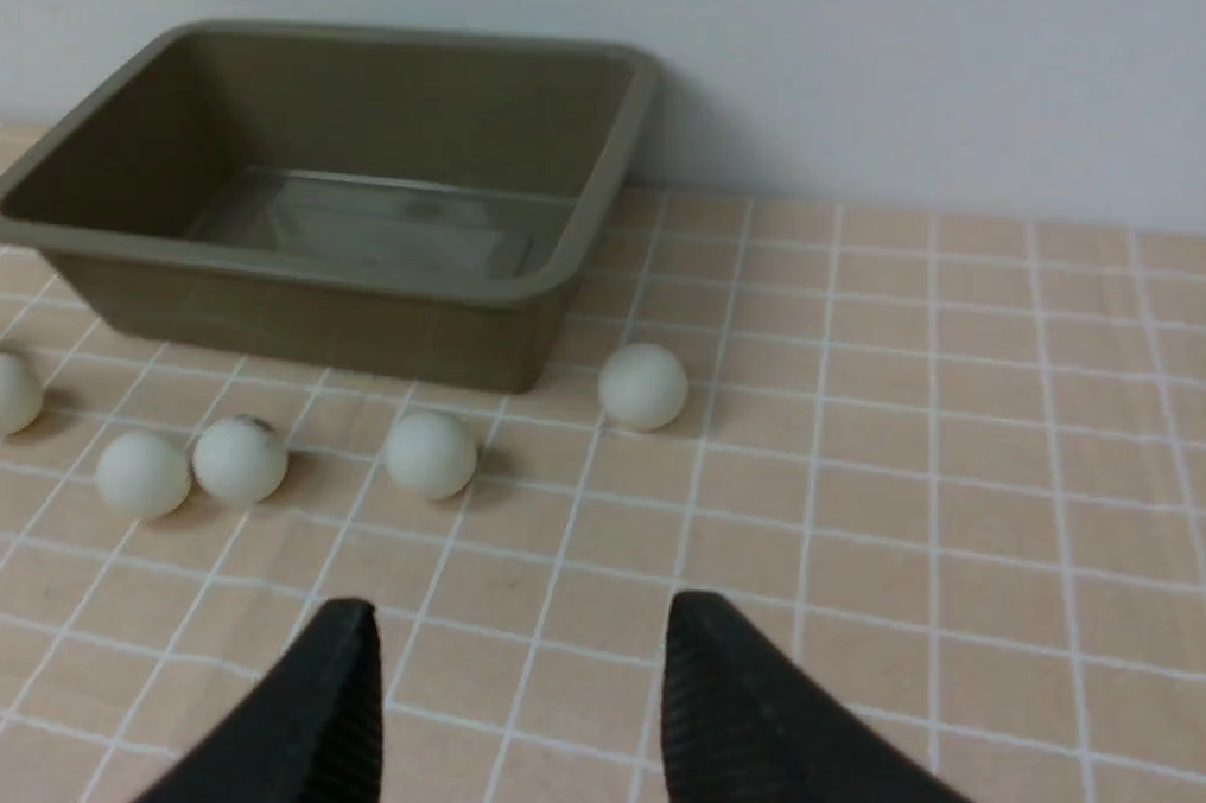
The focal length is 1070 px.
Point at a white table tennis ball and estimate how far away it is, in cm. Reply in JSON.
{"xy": [642, 377], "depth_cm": 47.4}
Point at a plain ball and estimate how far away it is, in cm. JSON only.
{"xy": [141, 466], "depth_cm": 46.4}
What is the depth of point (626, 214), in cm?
62.5
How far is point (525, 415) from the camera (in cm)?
51.2
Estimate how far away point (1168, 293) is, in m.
0.531
